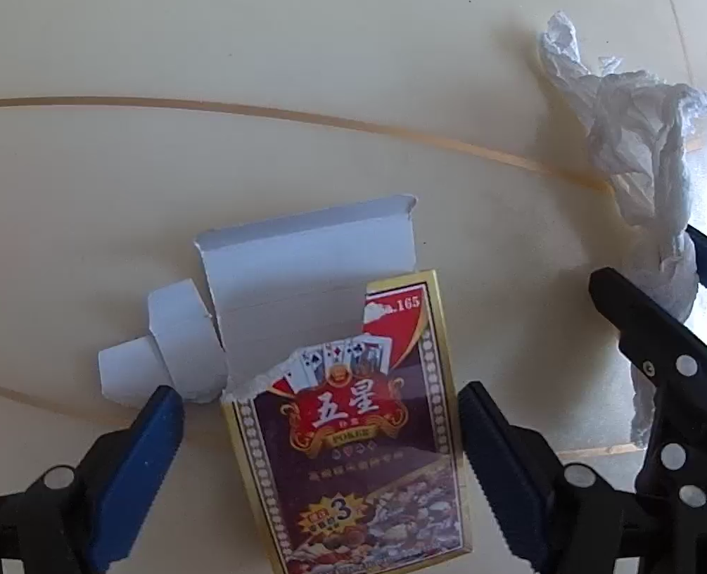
- proximity winner the point at (x=556, y=152) vs the point at (x=314, y=392): The point at (x=314, y=392)
- the point at (x=105, y=166) depth (from camera): 4 inches
- the point at (x=13, y=131) depth value: 4 inches
- estimated 3D distance, the point at (x=427, y=499) to the point at (x=428, y=226): 3 inches
- the point at (x=427, y=499) z-depth: 4 inches
- estimated 3D distance, the point at (x=105, y=166) to the point at (x=183, y=523): 5 inches
- sensor-to-point at (x=428, y=226) distance: 5 inches
- the point at (x=183, y=523) depth from viewpoint: 5 inches
